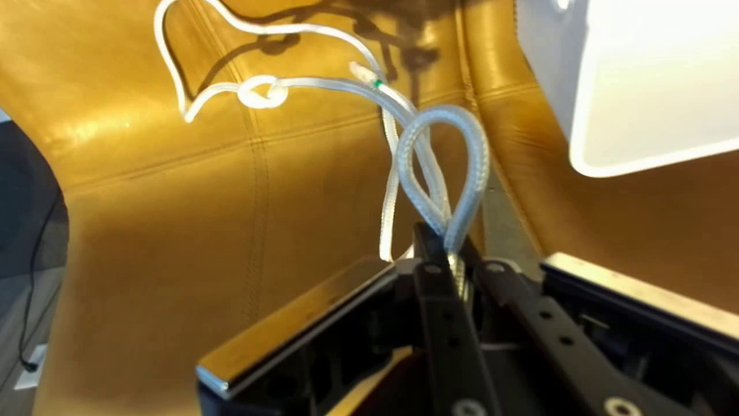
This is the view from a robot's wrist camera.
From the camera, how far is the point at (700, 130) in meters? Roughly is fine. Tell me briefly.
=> Around 0.28m.
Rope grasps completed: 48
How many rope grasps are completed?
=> 48 grasps
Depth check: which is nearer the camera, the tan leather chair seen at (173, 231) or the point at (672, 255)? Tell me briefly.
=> Should be the point at (672, 255).
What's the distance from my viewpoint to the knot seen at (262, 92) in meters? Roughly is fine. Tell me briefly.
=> The depth is 0.39m.
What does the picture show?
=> A gripper is holding a white rope above tan leather upholstery.
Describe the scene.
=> A black gripper holds a looped white rope over a tan leather surface with stitched seams. The rest of the rope trails across the leather and has a knot in it. A white, box-like object sits at the upper right.
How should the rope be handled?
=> Grip it firmly and avoid snagging it.
